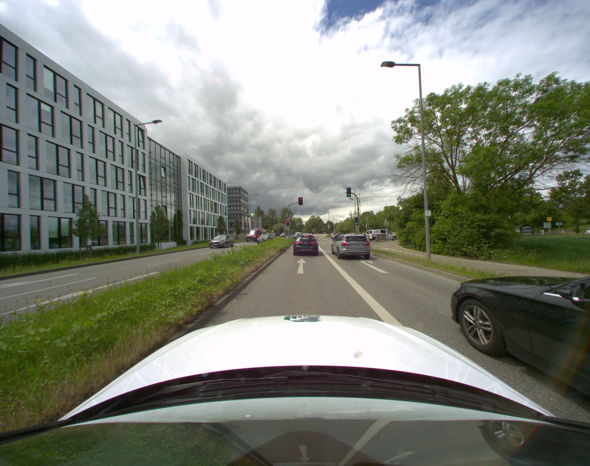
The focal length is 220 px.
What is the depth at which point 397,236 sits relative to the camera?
2553cm

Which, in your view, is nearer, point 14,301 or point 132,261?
point 14,301

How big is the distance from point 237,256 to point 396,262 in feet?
25.3

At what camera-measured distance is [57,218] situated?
21465mm

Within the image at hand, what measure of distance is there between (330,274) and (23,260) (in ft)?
82.3

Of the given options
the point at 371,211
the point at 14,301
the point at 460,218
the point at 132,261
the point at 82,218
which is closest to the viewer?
the point at 14,301

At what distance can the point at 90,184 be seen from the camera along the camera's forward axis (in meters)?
24.7

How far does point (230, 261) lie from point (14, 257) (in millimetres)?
21234

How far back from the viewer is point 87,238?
24.0 metres

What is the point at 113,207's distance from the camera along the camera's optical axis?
27934 mm

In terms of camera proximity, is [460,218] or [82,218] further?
[82,218]

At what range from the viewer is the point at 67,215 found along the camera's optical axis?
72.3ft

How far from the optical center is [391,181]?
21080mm

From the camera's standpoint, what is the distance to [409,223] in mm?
20233

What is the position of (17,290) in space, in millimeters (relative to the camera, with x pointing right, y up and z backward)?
(-8682, -1802, -6797)

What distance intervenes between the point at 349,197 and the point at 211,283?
19777 mm

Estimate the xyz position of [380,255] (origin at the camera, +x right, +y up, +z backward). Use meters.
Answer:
(5.11, -1.48, -13.96)

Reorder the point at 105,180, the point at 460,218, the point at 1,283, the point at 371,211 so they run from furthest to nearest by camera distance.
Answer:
the point at 371,211 > the point at 105,180 > the point at 460,218 > the point at 1,283

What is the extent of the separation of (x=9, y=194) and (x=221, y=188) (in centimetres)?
4930

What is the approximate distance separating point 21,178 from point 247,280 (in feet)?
83.8

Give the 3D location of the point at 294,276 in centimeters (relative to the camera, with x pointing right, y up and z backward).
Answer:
(-17, -158, -783)

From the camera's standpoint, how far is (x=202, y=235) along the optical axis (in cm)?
5224

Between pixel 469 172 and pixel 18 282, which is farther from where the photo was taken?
pixel 469 172
